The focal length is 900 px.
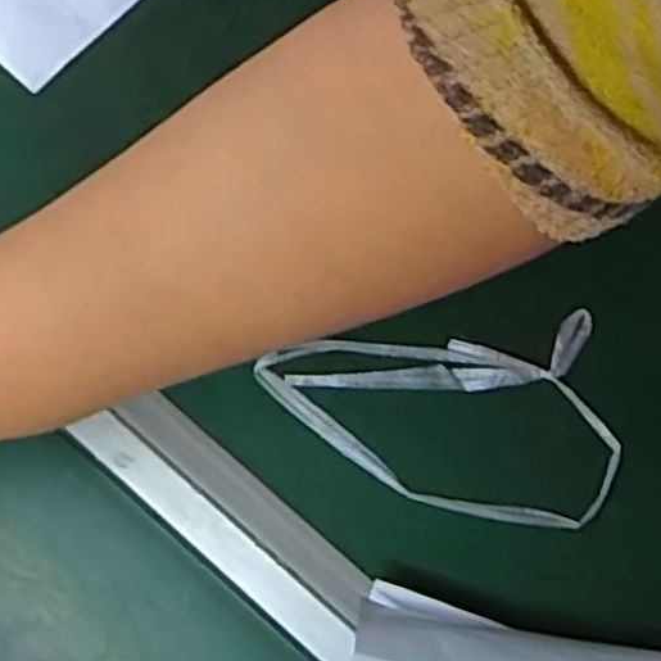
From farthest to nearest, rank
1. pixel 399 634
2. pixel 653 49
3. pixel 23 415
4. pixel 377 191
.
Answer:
pixel 399 634 → pixel 23 415 → pixel 377 191 → pixel 653 49

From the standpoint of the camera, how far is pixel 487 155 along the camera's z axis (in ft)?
0.742

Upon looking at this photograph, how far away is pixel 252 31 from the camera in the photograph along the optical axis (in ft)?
1.509

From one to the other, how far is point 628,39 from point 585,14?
12 millimetres

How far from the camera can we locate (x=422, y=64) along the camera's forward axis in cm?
22.9

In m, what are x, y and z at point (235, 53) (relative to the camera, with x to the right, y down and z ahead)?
(-0.049, -0.143, 0.460)

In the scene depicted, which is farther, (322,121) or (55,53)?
(55,53)

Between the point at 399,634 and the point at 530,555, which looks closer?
the point at 399,634

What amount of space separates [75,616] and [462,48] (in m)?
0.322

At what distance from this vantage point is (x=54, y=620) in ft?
1.397

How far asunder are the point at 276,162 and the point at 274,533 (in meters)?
0.227

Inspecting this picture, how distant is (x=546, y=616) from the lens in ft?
1.441

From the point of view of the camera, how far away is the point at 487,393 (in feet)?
1.434

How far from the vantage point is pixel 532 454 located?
425 millimetres

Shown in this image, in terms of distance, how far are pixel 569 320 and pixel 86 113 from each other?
262 millimetres

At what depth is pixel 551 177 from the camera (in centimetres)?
22.9

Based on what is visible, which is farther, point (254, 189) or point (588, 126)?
point (254, 189)

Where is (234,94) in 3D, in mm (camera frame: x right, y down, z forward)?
(-28, -69, 261)

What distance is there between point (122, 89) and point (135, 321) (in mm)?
244

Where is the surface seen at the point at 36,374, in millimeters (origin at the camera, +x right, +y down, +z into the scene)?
(-82, 12, 260)

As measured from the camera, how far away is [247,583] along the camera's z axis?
41.3 centimetres

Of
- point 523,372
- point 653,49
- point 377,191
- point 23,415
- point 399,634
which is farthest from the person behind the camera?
point 523,372
